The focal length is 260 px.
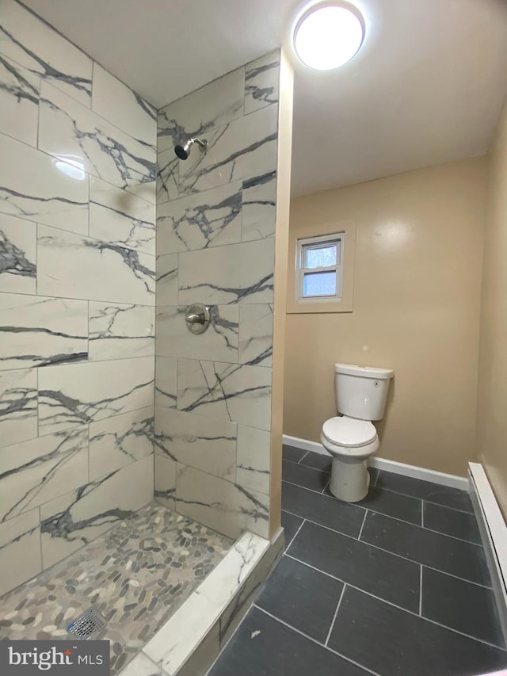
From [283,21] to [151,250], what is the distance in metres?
1.12

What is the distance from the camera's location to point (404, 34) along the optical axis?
1.03 meters

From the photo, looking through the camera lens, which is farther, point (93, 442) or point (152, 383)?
point (152, 383)

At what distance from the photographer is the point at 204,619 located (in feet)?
2.91

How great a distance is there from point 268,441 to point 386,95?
1.79 m

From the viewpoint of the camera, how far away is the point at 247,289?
1.23 meters

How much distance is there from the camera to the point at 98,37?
3.62 ft

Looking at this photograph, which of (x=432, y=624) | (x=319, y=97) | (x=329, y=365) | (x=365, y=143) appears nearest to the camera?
(x=432, y=624)

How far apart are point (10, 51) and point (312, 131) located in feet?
4.60

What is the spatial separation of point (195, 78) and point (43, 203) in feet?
3.10

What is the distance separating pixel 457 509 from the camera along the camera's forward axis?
1.64 m

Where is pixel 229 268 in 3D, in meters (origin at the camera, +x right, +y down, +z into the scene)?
(-0.12, -0.34, 1.28)

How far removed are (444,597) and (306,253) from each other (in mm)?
2282

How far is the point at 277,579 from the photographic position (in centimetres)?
120

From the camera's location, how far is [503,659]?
3.00 ft

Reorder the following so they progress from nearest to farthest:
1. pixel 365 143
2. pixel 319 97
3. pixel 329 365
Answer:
pixel 319 97
pixel 365 143
pixel 329 365

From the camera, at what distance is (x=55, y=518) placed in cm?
116

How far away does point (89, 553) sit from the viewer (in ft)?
4.03

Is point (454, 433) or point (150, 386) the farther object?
point (454, 433)

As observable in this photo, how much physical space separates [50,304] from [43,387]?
13.9 inches

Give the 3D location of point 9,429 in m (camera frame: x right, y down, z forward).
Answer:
(-0.95, 0.36, 1.02)

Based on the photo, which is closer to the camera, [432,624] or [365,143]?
[432,624]

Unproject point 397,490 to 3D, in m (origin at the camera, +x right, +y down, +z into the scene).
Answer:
(0.99, 1.06, 1.81)
